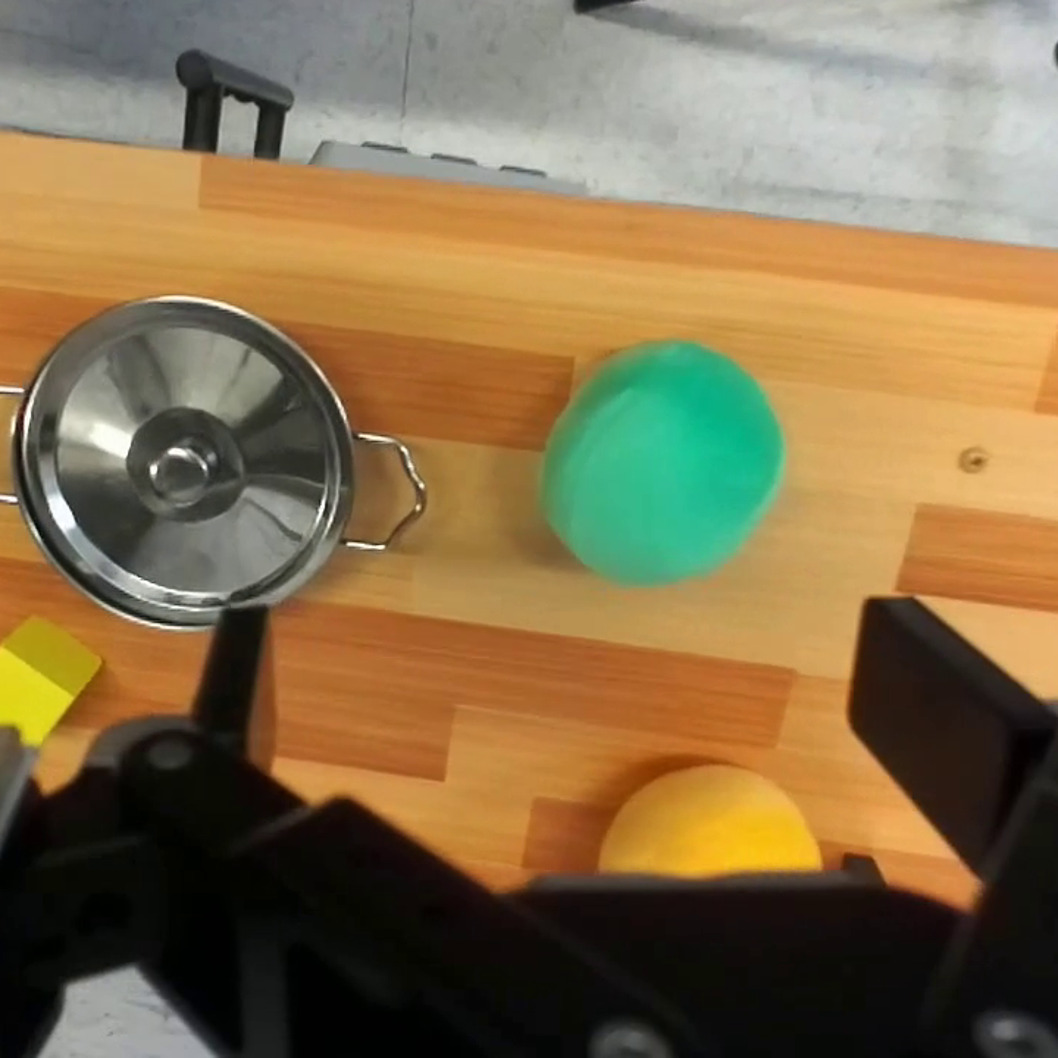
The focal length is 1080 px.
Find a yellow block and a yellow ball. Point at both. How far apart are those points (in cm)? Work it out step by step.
Yellow block: pixel (31, 679), depth ~ 34.5 cm
Yellow ball: pixel (713, 823), depth ~ 33.4 cm
Difference across the image ~ 21.9 cm
Depth difference = 34.5 - 33.4 = 1.1 cm
Distance = sqrt(difference across the image**2 + depth difference**2) = sqrt(21.9**2 + 1.1**2) = 21.9 cm
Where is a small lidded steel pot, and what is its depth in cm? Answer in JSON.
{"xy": [182, 462], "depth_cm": 32.7}
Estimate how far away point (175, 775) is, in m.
0.110
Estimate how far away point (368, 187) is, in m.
0.323
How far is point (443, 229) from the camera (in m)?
0.323
